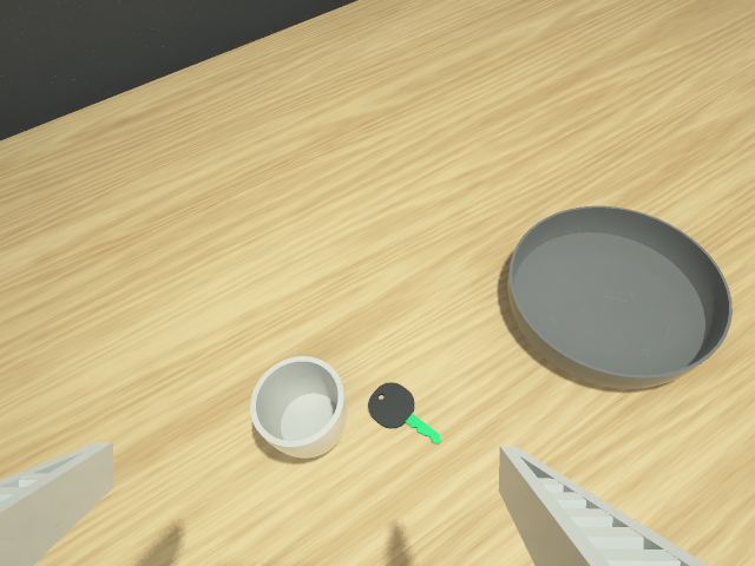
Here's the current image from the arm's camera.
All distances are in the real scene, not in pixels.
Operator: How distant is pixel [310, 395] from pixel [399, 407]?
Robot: 2 inches
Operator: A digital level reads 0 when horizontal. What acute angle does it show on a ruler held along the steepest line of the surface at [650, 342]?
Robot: 0 degrees
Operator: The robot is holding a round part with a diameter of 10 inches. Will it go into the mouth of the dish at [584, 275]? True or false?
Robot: false
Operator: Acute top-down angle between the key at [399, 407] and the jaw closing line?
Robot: 40 degrees
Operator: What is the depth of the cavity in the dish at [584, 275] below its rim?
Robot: 1 inch
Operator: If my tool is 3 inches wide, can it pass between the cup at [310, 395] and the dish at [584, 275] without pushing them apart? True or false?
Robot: true
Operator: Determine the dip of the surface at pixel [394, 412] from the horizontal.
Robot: 0 degrees
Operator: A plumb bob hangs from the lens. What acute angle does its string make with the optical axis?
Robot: 35 degrees
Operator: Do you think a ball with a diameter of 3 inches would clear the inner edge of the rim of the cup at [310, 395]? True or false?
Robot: false
